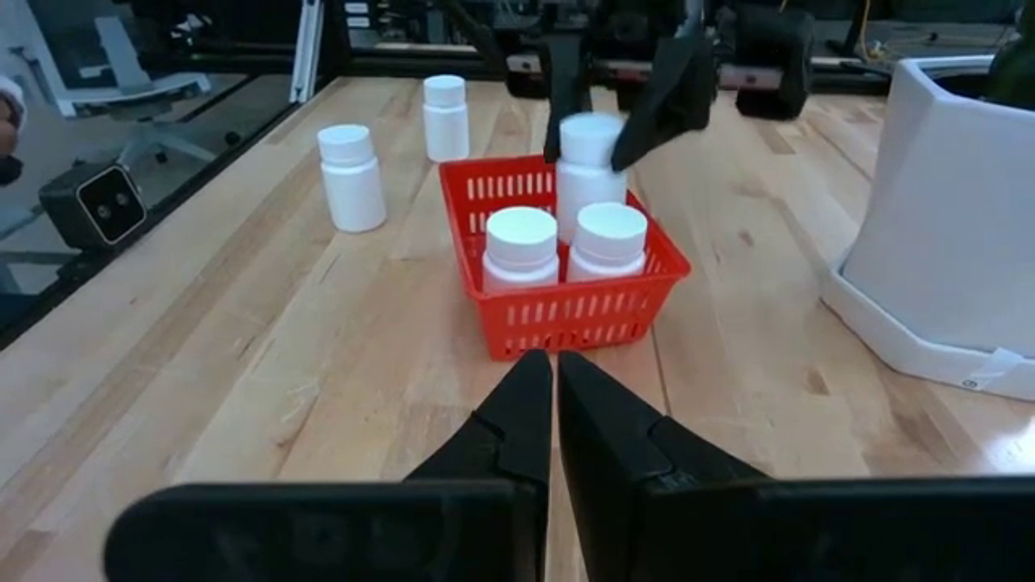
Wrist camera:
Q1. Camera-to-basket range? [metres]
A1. 0.256

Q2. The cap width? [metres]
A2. 0.029

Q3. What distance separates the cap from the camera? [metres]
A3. 0.280

